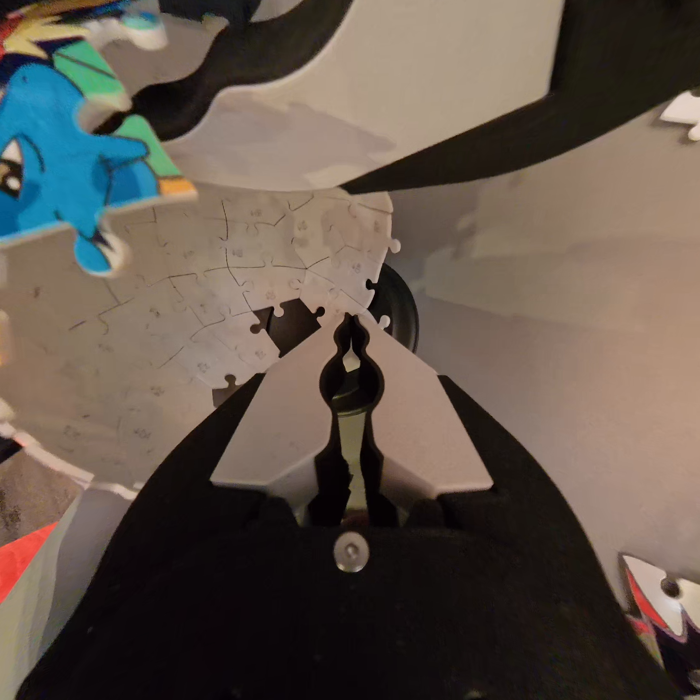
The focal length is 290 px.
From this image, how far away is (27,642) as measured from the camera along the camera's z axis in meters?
0.218

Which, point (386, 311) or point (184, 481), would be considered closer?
point (184, 481)

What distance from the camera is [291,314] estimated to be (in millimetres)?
163

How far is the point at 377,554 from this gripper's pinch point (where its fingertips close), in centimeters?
11.4

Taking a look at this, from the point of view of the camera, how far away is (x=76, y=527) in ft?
0.714

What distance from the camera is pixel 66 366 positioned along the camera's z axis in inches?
3.07

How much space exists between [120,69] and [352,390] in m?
0.230

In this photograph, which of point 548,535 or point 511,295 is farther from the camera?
point 511,295

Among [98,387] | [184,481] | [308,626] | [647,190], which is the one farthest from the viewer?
[647,190]

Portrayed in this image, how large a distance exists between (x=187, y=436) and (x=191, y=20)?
28.3 cm

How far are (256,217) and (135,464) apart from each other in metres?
0.112

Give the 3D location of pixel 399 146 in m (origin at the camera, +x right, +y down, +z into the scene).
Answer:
(0.009, -0.039, 0.056)

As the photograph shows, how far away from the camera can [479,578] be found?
4.7cm

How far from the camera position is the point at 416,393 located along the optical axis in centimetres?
8.9

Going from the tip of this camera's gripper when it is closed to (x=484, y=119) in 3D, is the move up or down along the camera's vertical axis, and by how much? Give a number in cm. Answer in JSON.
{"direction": "up", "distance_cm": 2.6}

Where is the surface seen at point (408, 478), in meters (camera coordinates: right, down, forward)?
(0.013, 0.029, 0.066)

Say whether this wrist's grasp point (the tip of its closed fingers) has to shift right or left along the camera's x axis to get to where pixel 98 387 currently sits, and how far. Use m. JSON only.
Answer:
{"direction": "left", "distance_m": 0.076}

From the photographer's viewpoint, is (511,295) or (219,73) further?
(511,295)

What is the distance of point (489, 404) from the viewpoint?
131 mm

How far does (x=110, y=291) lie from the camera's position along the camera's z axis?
0.100 metres

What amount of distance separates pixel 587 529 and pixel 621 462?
0.029 metres

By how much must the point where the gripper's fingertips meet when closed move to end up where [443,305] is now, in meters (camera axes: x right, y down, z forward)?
(0.046, -0.007, -0.008)

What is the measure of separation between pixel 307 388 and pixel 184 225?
94 millimetres

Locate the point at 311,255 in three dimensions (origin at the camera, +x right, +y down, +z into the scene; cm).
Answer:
(-2.0, -4.9, 15.2)

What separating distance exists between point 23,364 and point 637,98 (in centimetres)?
13.3

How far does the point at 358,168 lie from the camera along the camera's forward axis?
60mm

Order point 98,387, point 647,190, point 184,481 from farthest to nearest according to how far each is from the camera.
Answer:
point 647,190, point 98,387, point 184,481
